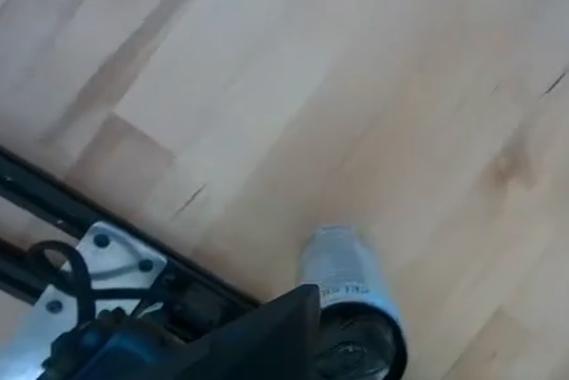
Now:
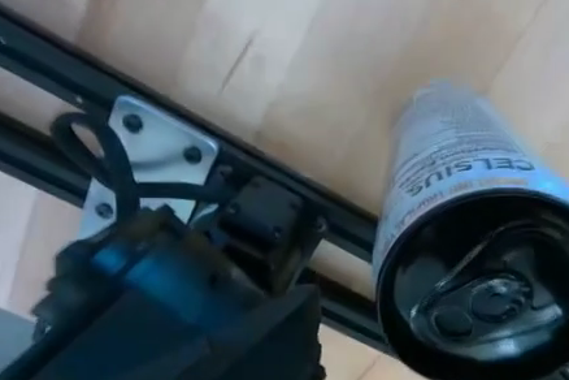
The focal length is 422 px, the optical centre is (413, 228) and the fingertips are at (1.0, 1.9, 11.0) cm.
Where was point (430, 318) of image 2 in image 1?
[315, 369]
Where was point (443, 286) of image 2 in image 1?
[324, 348]
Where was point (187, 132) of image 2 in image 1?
[144, 249]
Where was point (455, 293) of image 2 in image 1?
[329, 352]
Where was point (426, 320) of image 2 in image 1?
[313, 370]
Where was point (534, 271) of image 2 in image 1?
[367, 343]
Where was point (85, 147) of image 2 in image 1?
[50, 263]
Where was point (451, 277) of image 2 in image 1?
[328, 343]
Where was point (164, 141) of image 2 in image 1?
[124, 255]
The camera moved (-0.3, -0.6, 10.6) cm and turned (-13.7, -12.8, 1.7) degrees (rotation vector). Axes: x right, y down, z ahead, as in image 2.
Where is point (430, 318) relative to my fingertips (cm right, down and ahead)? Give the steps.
Match in image 1: (315, 369)
Lens distortion: small
Corrected for the turn = (315, 369) rotated by (13.7, 12.8, -1.7) degrees = (416, 262)
Disparity in y = 262 - 318 = -56 px
Pixels from centre = 262 - 228 = 34 px
Depth = (focal length × move down - pixels from centre × move ahead) / disparity = (422 × (-0.6) - 34 × 10.6) / (-56) = (-253.2 - 360.4) / (-56) = -613.6 / (-56) = 11.0 cm
Right of the camera = (x - centre x) × depth / focal length = (430 - 413) × 11.0 / 422 = 0.4 cm
Down from the camera = (y - centre y) × depth / focal length = (318 - 228) × 11.0 / 422 = 2.3 cm
Offset = (right, down, depth) - fingertips = (0.4, 2.3, 11.0) - (1.0, 1.9, 11.0) = (-0.6, 0.4, 0.0) cm
Between the fingers? yes
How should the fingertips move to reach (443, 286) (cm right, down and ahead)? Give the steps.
Match in image 1: (324, 348)
Lens distortion: small
Corrected for the turn = (324, 348) rotated by (13.7, 12.8, -1.7) degrees = (423, 243)
Disparity in y = 243 - 286 = -43 px
Pixels from centre = 243 - 228 = 15 px
Depth = (focal length × move down - pixels from centre × move ahead) / disparity = (422 × (-0.6) - 15 × 10.6) / (-43) = (-253.2 - 159) / (-43) = -412.2 / (-43) = 9.6 cm
Right of the camera = (x - centre x) × depth / focal length = (443 - 413) × 9.6 / 422 = 0.7 cm
Down from the camera = (y - centre y) × depth / focal length = (286 - 228) × 9.6 / 422 = 1.3 cm
Offset = (right, down, depth) - fingertips = (0.7, 1.3, 9.6) - (1.0, 1.9, 11.0) = (-0.3, -0.6, -1.4) cm
Between the fingers? maybe
